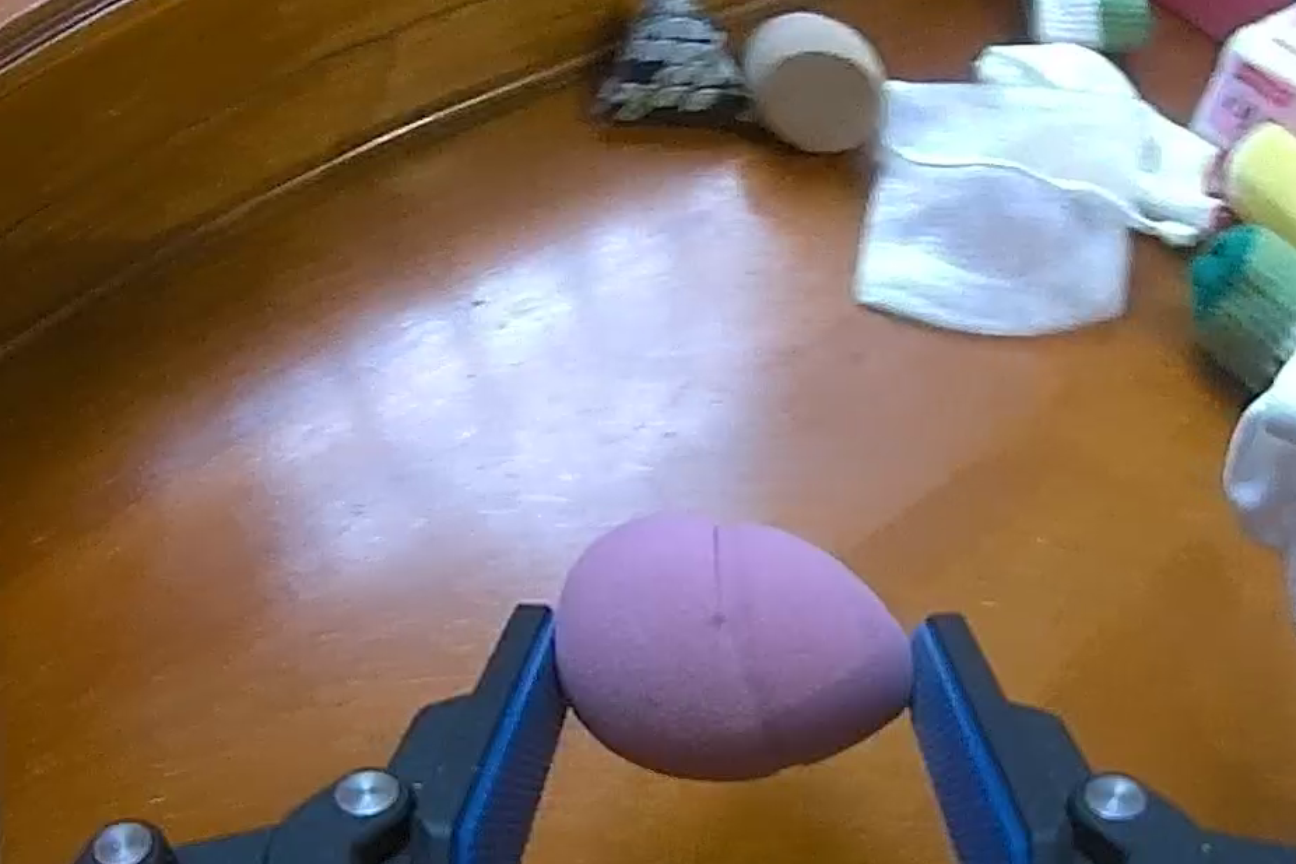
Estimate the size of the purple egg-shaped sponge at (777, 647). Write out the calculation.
Real span ~ 4.5 cm
Edge pixels: (557, 647), (906, 647)
Span in pixels = 906 - 557 = 349 px
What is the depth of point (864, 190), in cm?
25.1
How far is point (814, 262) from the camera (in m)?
0.234
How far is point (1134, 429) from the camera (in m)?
0.212
